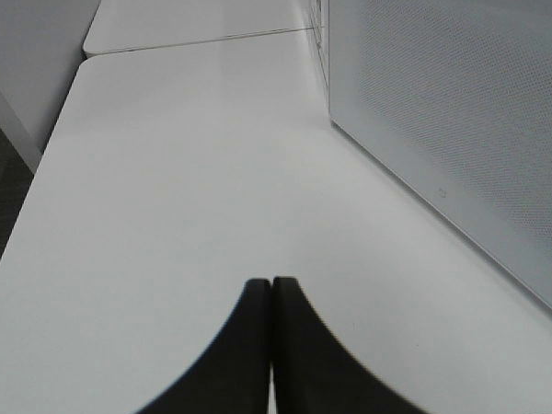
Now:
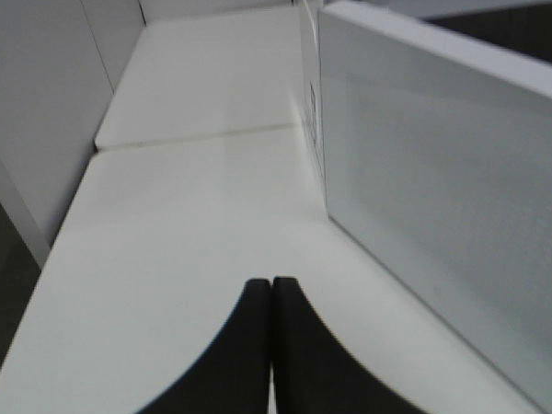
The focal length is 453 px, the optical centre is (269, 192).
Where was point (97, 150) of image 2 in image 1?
[86, 55]
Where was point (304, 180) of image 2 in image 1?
[306, 88]
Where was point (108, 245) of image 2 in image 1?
[102, 152]
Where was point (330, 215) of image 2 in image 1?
[334, 122]
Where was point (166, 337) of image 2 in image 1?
[164, 242]
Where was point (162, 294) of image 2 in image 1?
[159, 202]
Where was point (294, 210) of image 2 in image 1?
[296, 118]
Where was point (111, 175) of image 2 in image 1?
[102, 81]
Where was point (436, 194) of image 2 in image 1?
[450, 93]
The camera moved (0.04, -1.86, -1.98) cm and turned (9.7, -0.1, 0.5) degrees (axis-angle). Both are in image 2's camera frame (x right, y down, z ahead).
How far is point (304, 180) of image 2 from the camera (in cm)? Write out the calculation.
Same point in image 1: (306, 88)
Lens distortion: small
Corrected for the turn = (306, 88) rotated by (-9.7, 0.1, -0.5) degrees = (305, 166)
Shift in y = 166 - 180 = -14 px
Pixels from centre = 166 - 192 = -26 px
Depth = (focal length × move down - pixels from centre × move ahead) / shift = (453 × (-1.86) - (-26) × (-1.98)) / (-14) = (-842.58 - 51.48) / (-14) = -894.06 / (-14) = 63.9 cm
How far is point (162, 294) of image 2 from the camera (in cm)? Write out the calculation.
Same point in image 1: (159, 202)
Lens distortion: small
Corrected for the turn = (159, 202) rotated by (-9.7, 0.1, -0.5) degrees = (158, 281)
Shift in y = 281 - 294 = -13 px
Pixels from centre = 281 - 192 = 89 px
Depth = (focal length × move down - pixels from centre × move ahead) / shift = (453 × (-1.86) - 89 × (-1.98)) / (-13) = (-842.58 - (-176.22)) / (-13) = -666.36 / (-13) = 51.3 cm
